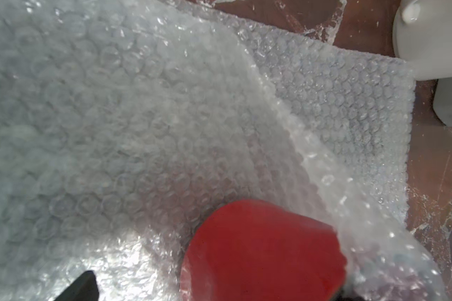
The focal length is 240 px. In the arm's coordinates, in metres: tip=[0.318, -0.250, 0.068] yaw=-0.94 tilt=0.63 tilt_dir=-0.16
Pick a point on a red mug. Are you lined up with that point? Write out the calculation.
Red mug: pixel (264, 272)
Where the gripper would land if it went straight down: (167, 233)
Offset right in the picture ≈ 0.016 m
Offset up in the picture ≈ 0.007 m, after correcting for the viewing angle (in raw pixels, the point is below the landing spot)
Picture right, in the arm's axes = (cos(yaw), sin(yaw)) = (cos(-0.94), sin(-0.94)) = (0.590, -0.808)
Picture up, in the arm's axes = (-sin(yaw), cos(yaw)) = (0.808, 0.590)
Move = offset right × picture right + offset up × picture up = 0.016 × (0.590, -0.808) + 0.007 × (0.808, 0.590) = (0.015, -0.009) m
Target = tip + move = (0.318, -0.250) + (0.015, -0.009) = (0.333, -0.259) m
Distance to move = √(0.015² + (-0.009)²) = 0.017 m
Lined up (within 0.02 m)? 0.017 < 0.02, so yes
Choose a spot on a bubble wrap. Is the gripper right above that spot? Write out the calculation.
Bubble wrap: pixel (87, 100)
Where the gripper would land if it went straight down: (167, 233)
Offset right in the picture ≈ -0.040 m
Offset up in the picture ≈ 0.070 m
Picture right, in the arm's axes = (cos(yaw), sin(yaw)) = (cos(-0.94), sin(-0.94)) = (0.590, -0.808)
Picture up, in the arm's axes = (-sin(yaw), cos(yaw)) = (0.808, 0.590)
Move = offset right × picture right + offset up × picture up = -0.040 × (0.590, -0.808) + 0.070 × (0.808, 0.590) = (0.033, 0.074) m
Target = tip + move = (0.318, -0.250) + (0.033, 0.074) = (0.351, -0.176) m
Distance to move = √(0.033² + 0.074²) = 0.081 m
Lined up (within 0.02 m)? 0.081 ≥ 0.02, so no
